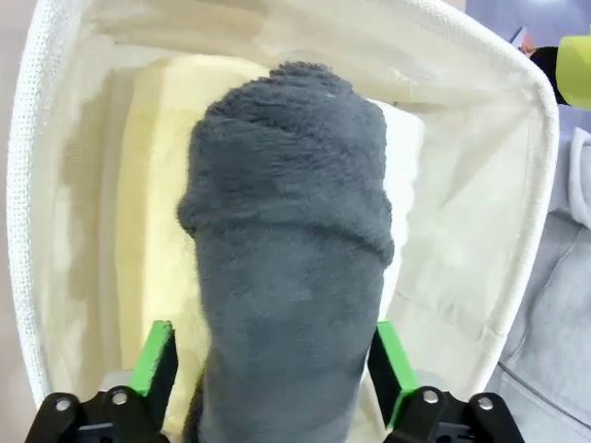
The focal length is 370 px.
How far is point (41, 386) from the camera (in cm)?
9.8
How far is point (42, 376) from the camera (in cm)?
9.8
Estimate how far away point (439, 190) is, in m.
0.230
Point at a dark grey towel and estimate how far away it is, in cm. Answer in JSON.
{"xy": [284, 210], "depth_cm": 10.8}
